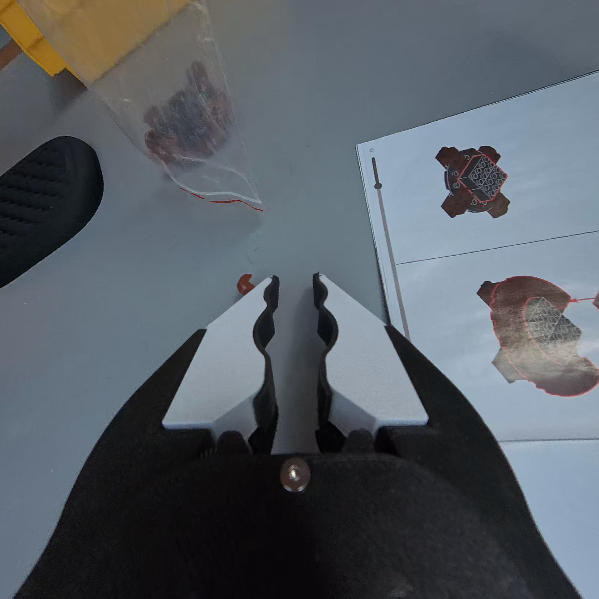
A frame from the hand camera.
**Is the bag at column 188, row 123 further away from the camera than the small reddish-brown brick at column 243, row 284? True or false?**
False.

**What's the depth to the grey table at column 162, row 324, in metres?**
~0.191 m.

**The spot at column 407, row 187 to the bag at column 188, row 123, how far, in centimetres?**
~13.0 cm.

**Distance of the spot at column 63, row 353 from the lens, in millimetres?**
~212 mm.

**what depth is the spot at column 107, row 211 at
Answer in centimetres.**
~24.2 cm.

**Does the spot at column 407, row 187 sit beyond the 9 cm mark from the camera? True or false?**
True.

